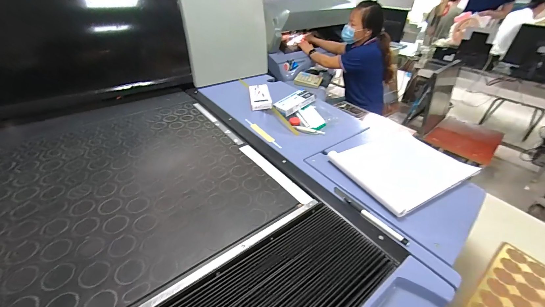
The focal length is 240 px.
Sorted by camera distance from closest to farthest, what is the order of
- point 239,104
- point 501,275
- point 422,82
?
point 501,275 → point 239,104 → point 422,82

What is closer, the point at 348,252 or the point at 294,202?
the point at 348,252

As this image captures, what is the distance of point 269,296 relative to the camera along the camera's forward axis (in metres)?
0.369

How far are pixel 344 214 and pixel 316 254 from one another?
102 millimetres

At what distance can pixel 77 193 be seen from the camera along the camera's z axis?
0.510m

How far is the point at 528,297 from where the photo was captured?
0.577 metres

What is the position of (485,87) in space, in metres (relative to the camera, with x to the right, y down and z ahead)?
(1.685, -0.518, 1.910)

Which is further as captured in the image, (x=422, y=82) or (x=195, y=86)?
(x=422, y=82)

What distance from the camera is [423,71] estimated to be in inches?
88.82

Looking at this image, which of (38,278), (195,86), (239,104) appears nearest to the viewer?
(38,278)

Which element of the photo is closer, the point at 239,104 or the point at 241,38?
the point at 239,104

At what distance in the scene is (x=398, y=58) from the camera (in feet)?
8.083

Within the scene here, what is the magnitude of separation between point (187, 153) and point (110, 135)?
0.249 meters

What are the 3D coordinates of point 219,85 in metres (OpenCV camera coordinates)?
(-0.233, -0.298, 1.056)

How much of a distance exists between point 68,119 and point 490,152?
2.505 metres

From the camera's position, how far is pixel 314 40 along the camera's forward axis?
187.4cm

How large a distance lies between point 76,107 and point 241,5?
2.310 ft

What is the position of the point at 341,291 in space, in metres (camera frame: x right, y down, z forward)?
(0.108, 0.215, 0.378)

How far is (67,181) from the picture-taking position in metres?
0.538

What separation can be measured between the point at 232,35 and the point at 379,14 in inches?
36.36

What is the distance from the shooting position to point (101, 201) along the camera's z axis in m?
0.491

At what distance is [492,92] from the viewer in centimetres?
192.3

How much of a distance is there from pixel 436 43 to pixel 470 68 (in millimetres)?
363
